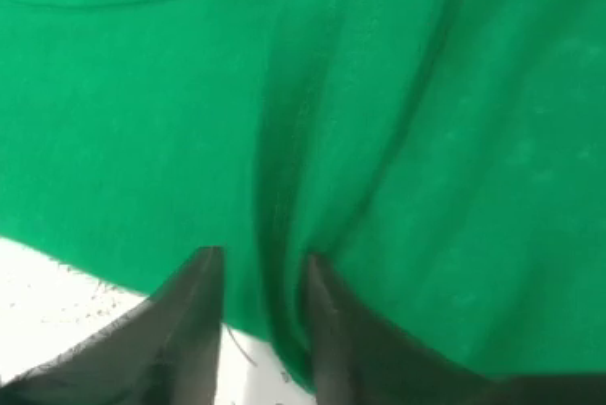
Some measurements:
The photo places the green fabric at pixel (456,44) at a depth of 0.153 meters.
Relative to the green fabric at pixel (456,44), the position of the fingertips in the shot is lower.
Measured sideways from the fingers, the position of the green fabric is 0.047 meters right.
